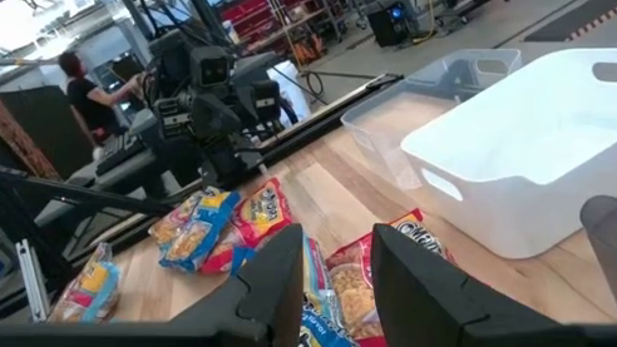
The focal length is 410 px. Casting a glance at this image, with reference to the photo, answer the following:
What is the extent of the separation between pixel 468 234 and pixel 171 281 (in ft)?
1.181

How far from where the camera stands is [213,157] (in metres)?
0.719

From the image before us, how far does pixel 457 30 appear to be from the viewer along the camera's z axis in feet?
12.217

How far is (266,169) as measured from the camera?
69.0 cm

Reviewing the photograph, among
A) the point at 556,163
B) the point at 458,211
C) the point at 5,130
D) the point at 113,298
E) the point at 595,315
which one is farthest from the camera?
the point at 5,130

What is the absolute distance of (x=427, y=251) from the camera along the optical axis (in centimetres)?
8.8

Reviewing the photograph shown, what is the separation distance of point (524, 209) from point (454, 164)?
144 millimetres

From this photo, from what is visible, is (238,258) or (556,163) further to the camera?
(238,258)

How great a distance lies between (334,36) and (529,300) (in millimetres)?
4945

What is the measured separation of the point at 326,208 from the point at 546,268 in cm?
24.9

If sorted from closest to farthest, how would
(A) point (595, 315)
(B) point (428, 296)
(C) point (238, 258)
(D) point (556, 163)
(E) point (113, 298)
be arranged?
(B) point (428, 296) < (A) point (595, 315) < (D) point (556, 163) < (C) point (238, 258) < (E) point (113, 298)

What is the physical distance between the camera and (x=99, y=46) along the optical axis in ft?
14.532

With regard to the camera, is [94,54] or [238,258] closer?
[238,258]

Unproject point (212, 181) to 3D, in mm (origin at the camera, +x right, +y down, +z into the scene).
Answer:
(-173, 14, 727)

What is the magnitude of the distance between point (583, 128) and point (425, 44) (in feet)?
11.827

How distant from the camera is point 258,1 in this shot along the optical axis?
447.8cm

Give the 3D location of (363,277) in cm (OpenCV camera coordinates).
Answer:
(4.3, 8.1, 31.8)

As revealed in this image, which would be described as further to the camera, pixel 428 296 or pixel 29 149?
pixel 29 149

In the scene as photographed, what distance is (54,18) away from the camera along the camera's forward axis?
4.322 meters

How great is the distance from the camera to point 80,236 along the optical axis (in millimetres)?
825

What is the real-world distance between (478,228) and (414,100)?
14.69 inches

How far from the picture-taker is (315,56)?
194.98 inches

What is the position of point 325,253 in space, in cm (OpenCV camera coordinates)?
(1.7, 8.1, 41.2)
